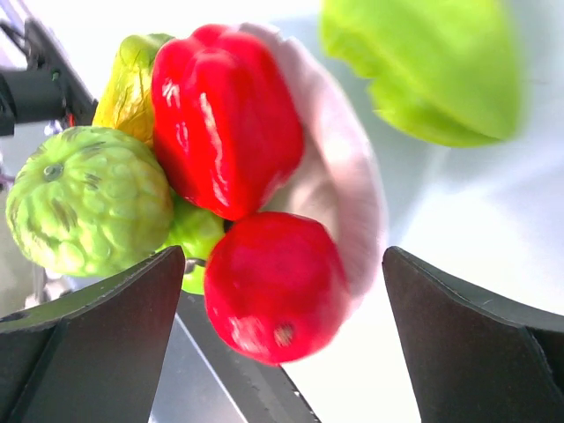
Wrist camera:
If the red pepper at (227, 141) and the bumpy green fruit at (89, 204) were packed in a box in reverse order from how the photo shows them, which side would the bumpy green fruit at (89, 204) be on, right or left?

right

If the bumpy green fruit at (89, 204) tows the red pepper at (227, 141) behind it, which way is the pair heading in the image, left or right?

left

